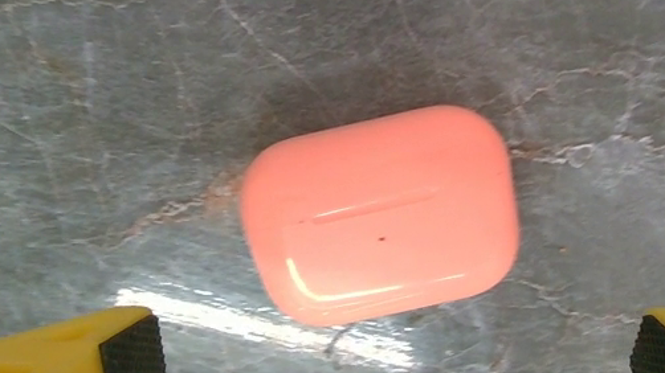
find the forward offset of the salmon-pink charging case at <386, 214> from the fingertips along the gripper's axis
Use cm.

2.0 cm from the fingertips.

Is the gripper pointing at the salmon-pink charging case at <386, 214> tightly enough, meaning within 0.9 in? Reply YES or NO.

YES

